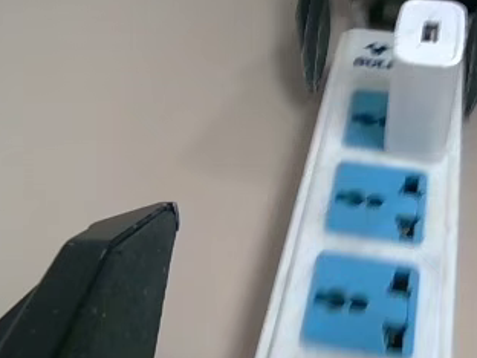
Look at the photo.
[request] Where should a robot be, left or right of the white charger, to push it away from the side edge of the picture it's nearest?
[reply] Right.
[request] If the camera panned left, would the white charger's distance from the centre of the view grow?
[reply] Yes.
